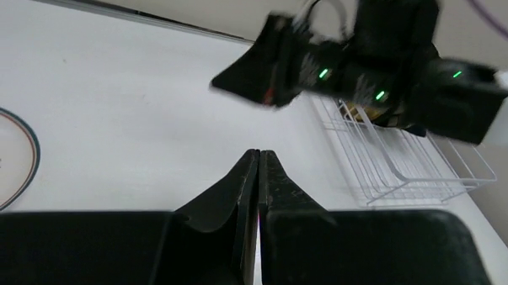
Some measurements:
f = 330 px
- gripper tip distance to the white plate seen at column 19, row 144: 39.5 centimetres
